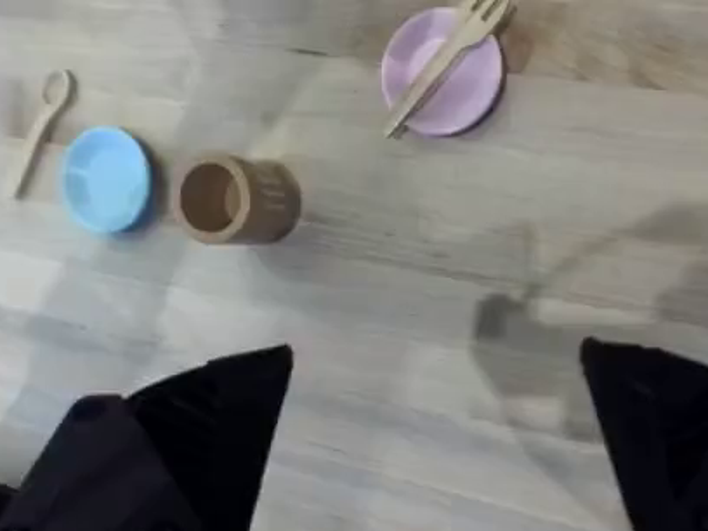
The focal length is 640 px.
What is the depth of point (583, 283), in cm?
40.4
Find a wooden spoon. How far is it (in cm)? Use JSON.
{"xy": [42, 127], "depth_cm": 48.9}
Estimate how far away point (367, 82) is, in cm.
42.8
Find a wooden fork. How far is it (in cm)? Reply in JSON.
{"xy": [445, 63], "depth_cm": 39.7}
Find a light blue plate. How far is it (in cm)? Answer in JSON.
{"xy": [106, 177], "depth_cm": 47.9}
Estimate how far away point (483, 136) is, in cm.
41.2
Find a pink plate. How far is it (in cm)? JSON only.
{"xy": [465, 91], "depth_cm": 40.6}
